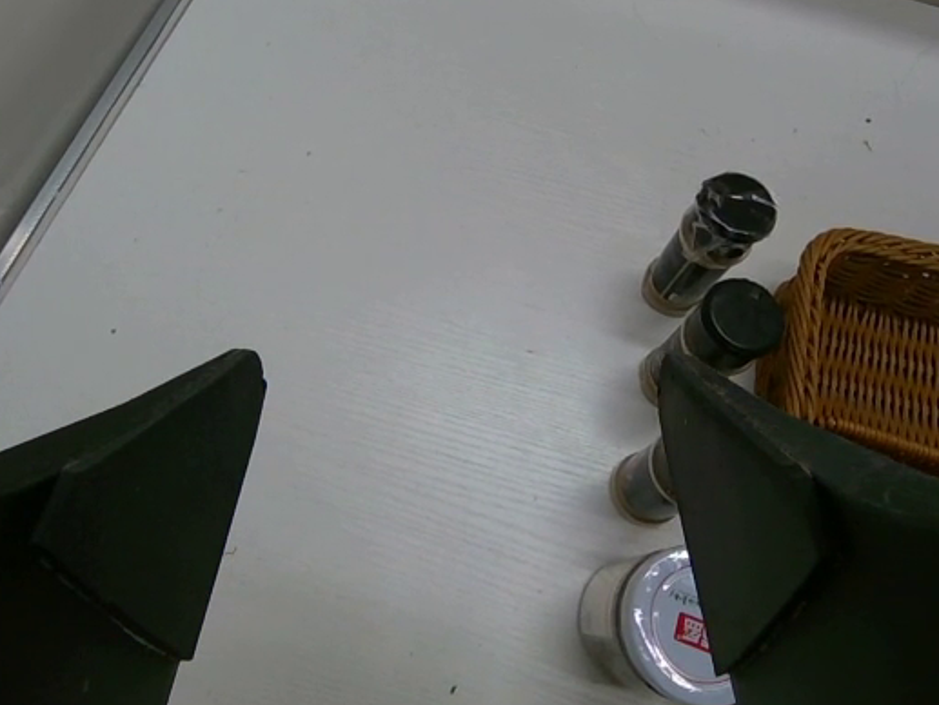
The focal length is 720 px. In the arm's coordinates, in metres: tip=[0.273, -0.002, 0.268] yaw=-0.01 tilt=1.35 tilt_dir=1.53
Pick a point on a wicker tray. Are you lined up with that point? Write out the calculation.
Wicker tray: at (929, 353)
Spot straight below the gripper: (409, 534)
Offset right in the picture ≈ 0.319 m
Offset up in the picture ≈ 0.112 m
Picture right, in the arm's axes = (cos(yaw), sin(yaw)) = (cos(-0.01), sin(-0.01)) = (1.000, -0.010)
Picture up, in the arm's axes = (-sin(yaw), cos(yaw)) = (0.010, 1.000)
Move = offset right × picture right + offset up × picture up = 0.319 × (1.000, -0.010) + 0.112 × (0.010, 1.000) = (0.320, 0.109) m
New position = tip + move = (0.273, -0.002) + (0.320, 0.109) = (0.593, 0.107) m
Distance to move = √(0.320² + 0.109²) = 0.338 m
Lined up (within 0.02 m)? 0.338 ≥ 0.02, so no
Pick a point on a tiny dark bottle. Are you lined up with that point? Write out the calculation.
Tiny dark bottle: at (732, 217)
Spot straight below the gripper: (409, 534)
Offset right in the picture ≈ 0.150 m
Offset up in the picture ≈ 0.141 m
Picture right, in the arm's axes = (cos(yaw), sin(yaw)) = (cos(-0.01), sin(-0.01)) = (1.000, -0.010)
Picture up, in the arm's axes = (-sin(yaw), cos(yaw)) = (0.010, 1.000)
Move = offset right × picture right + offset up × picture up = 0.150 × (1.000, -0.010) + 0.141 × (0.010, 1.000) = (0.151, 0.139) m
New position = tip + move = (0.273, -0.002) + (0.151, 0.139) = (0.424, 0.137) m
Distance to move = √(0.151² + 0.139²) = 0.205 m
Lined up (within 0.02 m)? 0.205 ≥ 0.02, so no
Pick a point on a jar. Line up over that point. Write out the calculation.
Jar: at (643, 627)
Spot straight below the gripper: (409, 534)
Offset right in the picture ≈ 0.091 m
Offset up in the picture ≈ -0.046 m
Picture right, in the arm's axes = (cos(yaw), sin(yaw)) = (cos(-0.01), sin(-0.01)) = (1.000, -0.010)
Picture up, in the arm's axes = (-sin(yaw), cos(yaw)) = (0.010, 1.000)
Move = offset right × picture right + offset up × picture up = 0.091 × (1.000, -0.010) + (-0.046) × (0.010, 1.000) = (0.091, -0.047) m
New position = tip + move = (0.273, -0.002) + (0.091, -0.047) = (0.364, -0.049) m
Distance to move = √(0.091² + (-0.047)²) = 0.102 m
Lined up before moving (within 0.02 m)? 0.102 ≥ 0.02, so no
